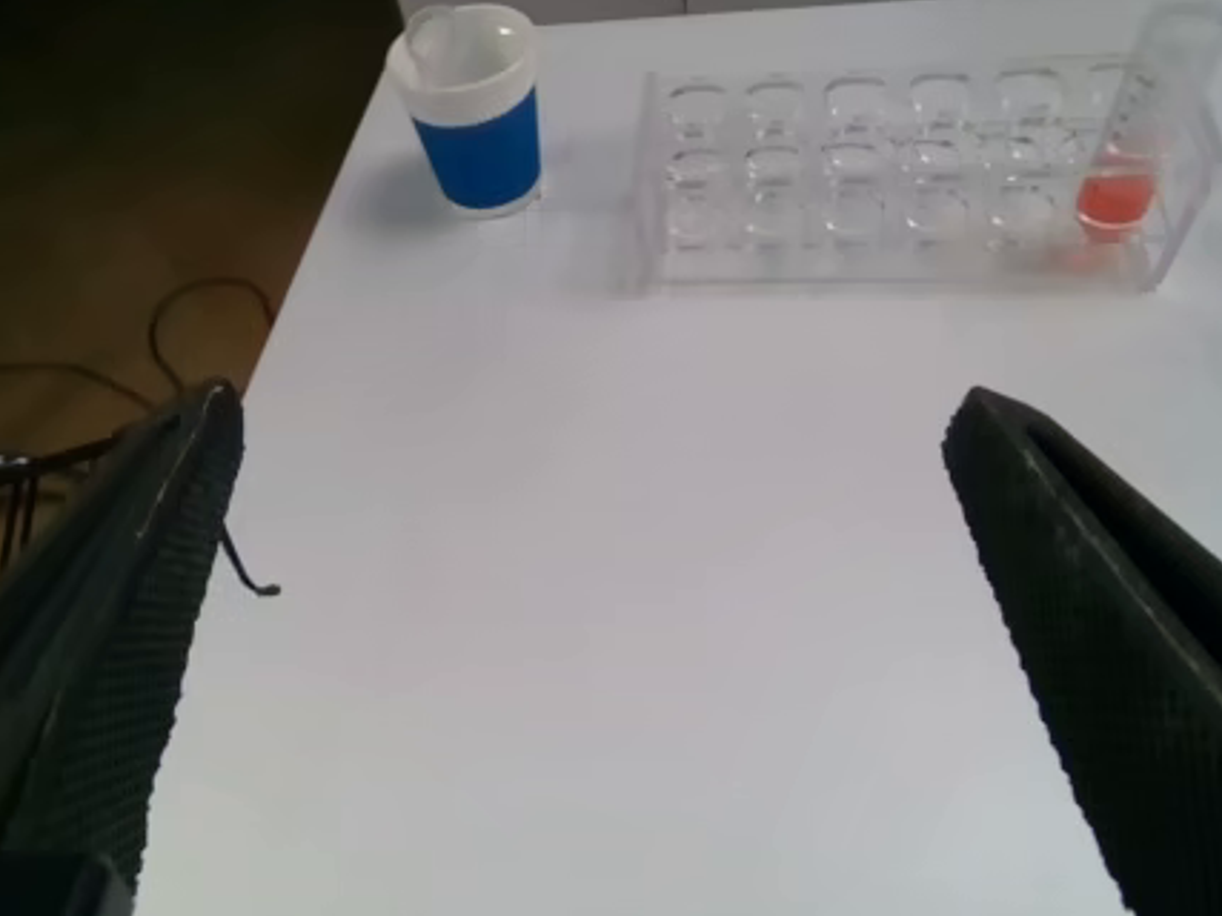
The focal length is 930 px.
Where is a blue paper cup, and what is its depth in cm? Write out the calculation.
Pixel: (462, 67)
Opposite edges: (460, 7), (466, 213)
Size in pixels = √((466 − 460)² + (213 − 7)²) = 206 px
Actual size ≈ 10.7 cm
Distance from the camera = focal length × actual size ÷ size in pixels = 930 × 10.7 ÷ 206 = 48.3 cm
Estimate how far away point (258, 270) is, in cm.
175.3
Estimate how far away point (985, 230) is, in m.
0.419
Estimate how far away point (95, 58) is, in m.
2.344
